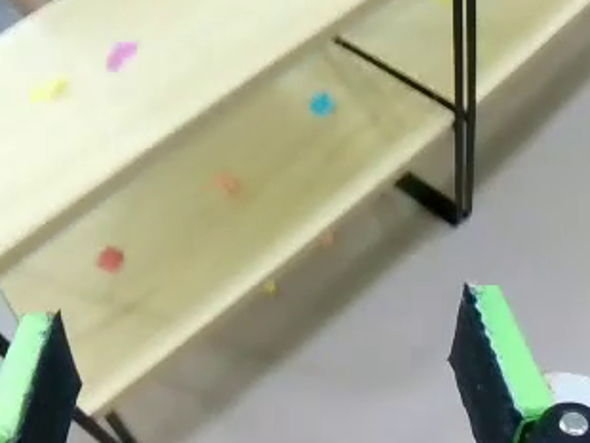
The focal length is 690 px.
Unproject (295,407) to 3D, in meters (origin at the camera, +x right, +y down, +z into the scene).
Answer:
(0.002, 0.175, 0.630)

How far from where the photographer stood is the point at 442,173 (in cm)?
73.6

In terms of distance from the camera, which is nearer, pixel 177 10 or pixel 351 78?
pixel 177 10

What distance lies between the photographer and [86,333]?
55.2 centimetres

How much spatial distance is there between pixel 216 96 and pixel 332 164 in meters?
0.22

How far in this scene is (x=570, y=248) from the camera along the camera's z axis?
67.4cm

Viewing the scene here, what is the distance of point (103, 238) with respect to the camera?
1.997 feet

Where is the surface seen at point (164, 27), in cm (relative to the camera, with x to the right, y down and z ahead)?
(-9.4, -13.9, 47.6)

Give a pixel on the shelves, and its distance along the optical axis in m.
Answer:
[223,40], 0.456 m

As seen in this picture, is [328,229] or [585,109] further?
[585,109]

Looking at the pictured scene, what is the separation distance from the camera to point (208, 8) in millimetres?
481

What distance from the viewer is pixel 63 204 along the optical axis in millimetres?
383

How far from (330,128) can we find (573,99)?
346 mm

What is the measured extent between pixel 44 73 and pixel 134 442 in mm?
356

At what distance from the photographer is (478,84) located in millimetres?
636

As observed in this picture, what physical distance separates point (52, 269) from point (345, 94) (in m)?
0.33

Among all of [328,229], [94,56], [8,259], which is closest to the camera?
[8,259]

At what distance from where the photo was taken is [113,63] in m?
0.46
